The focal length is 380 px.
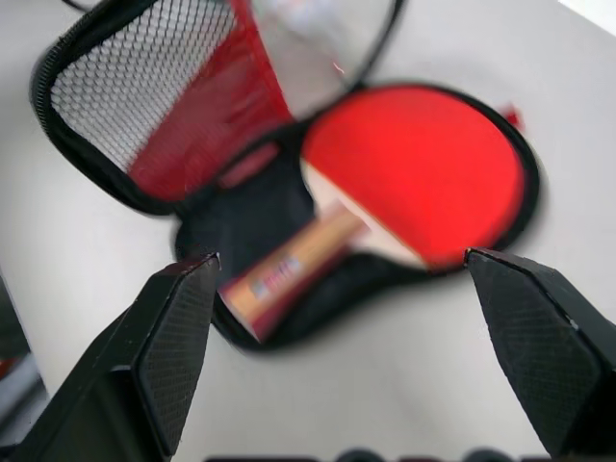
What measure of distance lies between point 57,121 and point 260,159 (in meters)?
0.131

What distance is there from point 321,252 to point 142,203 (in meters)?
0.116

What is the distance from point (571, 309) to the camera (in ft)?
0.222

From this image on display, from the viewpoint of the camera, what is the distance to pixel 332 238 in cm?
24.4

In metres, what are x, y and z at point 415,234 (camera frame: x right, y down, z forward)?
(0.074, 0.003, 0.250)

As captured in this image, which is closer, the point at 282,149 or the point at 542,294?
the point at 542,294

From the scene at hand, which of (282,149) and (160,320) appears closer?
(160,320)

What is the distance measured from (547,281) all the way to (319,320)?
16.0 cm

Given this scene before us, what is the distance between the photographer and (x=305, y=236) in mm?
246

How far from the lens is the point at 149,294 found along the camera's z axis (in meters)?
0.074

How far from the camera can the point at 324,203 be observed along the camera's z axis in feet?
0.854

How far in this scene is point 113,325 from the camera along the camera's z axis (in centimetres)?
6.7

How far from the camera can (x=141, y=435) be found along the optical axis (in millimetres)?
65

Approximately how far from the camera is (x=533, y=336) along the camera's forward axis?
7.4 centimetres

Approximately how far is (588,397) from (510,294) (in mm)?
26

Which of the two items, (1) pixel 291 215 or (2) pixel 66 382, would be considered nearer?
(2) pixel 66 382

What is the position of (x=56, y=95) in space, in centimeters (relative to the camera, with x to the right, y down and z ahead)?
(-10.7, -5.8, 16.2)

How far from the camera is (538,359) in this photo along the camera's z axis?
0.239 feet

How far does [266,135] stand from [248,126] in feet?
0.046

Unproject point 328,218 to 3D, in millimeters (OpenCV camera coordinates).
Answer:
(17, -8, 254)

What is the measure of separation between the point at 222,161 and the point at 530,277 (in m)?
0.226
